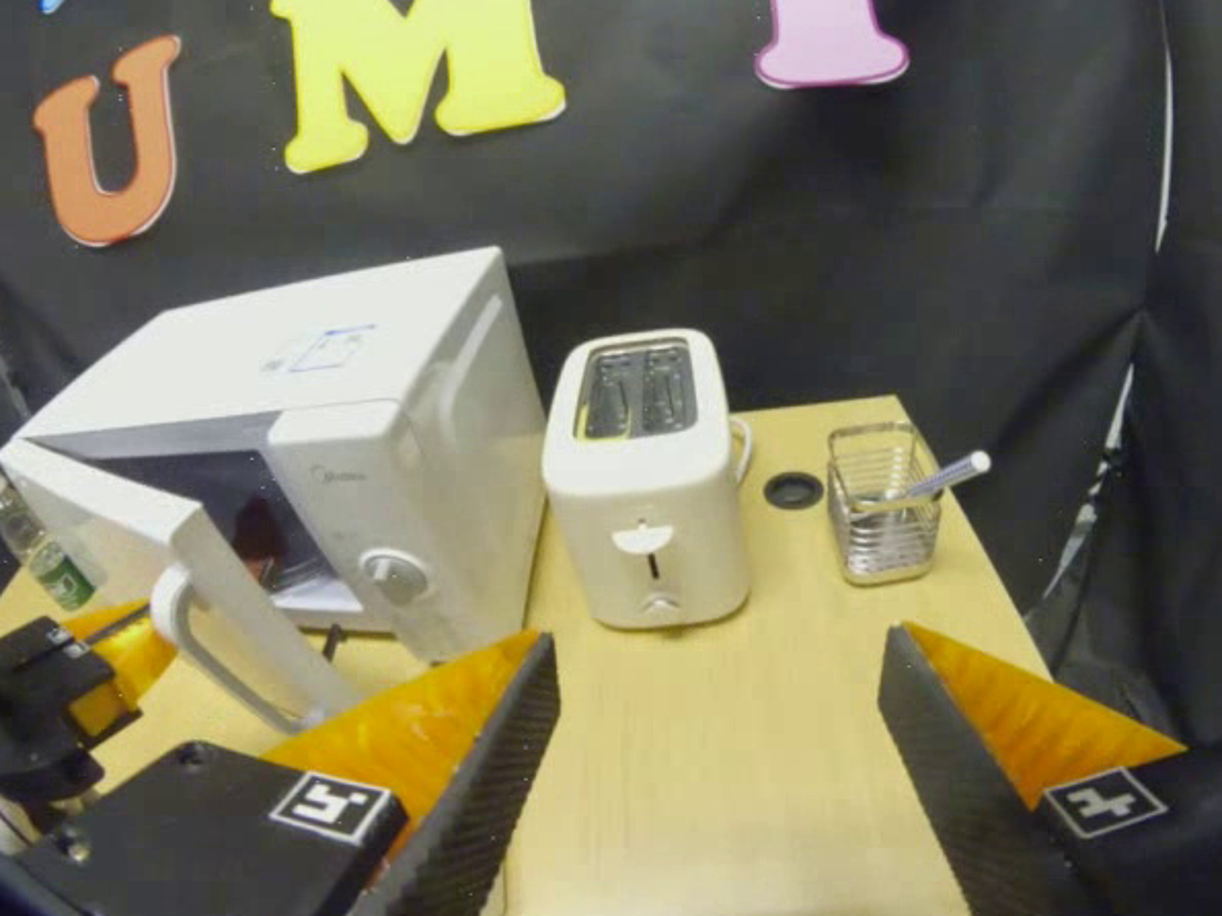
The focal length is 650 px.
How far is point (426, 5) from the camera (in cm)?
57.8
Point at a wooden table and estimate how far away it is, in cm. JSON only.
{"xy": [728, 804], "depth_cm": 31.4}
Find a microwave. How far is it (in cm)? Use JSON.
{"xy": [337, 383], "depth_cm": 34.3}
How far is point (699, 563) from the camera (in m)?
0.41
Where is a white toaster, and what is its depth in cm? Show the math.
Position in the image: (645, 485)
Endpoints: (545, 479), (742, 479)
Size in the image = 742 - 545 = 197 px
Physical size: about 12.2 cm
Depth = focal length * physical size / size in the image = 650 * 12.2 / 197 = 40.3 cm
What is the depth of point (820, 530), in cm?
52.9
